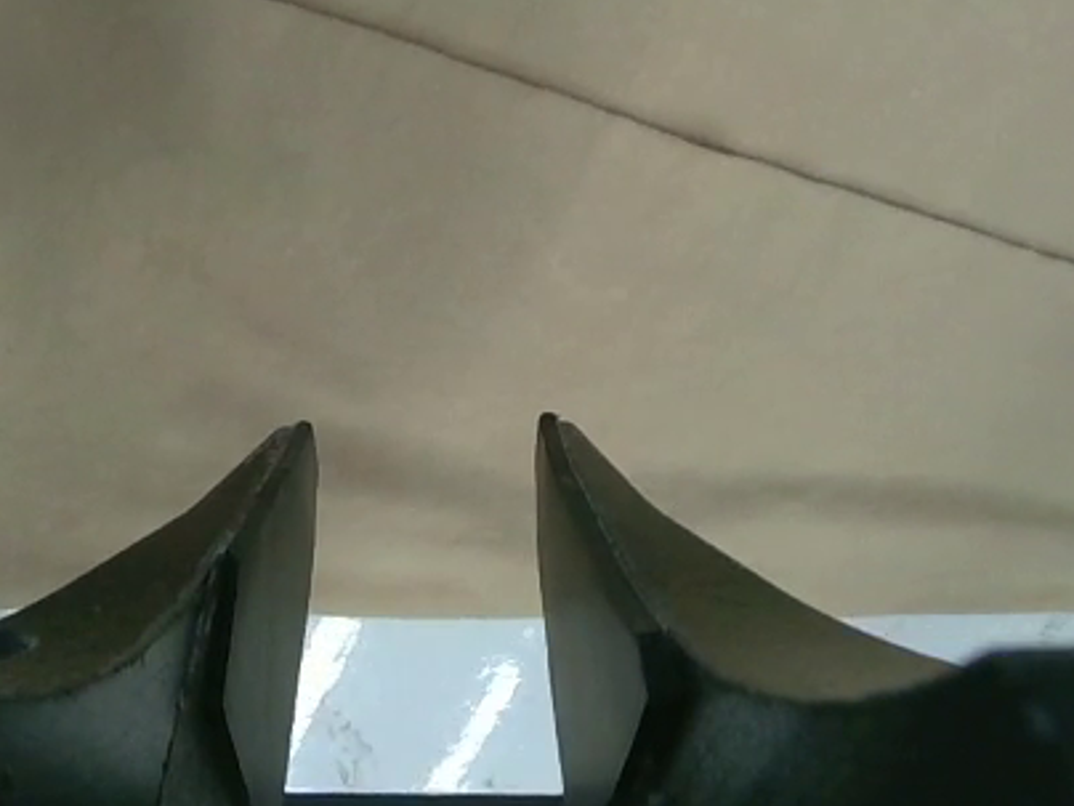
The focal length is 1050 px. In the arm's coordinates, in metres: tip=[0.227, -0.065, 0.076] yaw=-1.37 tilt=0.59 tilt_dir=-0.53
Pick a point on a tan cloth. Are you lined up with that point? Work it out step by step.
Tan cloth: at (65, 211)
Spot straight below the gripper: (283, 277)
Offset right in the picture ≈ -0.038 m
Offset up in the picture ≈ 0.020 m
Picture right, in the arm's axes = (cos(yaw), sin(yaw)) = (cos(-1.37), sin(-1.37)) = (0.199, -0.980)
Picture up, in the arm's axes = (-sin(yaw), cos(yaw)) = (0.980, 0.199)
Move = offset right × picture right + offset up × picture up = -0.038 × (0.199, -0.980) + 0.020 × (0.980, 0.199) = (0.012, 0.041) m
Target = tip + move = (0.227, -0.065) + (0.012, 0.041) = (0.239, -0.024) m
Distance to move = √(0.012² + 0.041²) = 0.043 m
Lined up (within 0.02 m)? 0.043 ≥ 0.02, so no
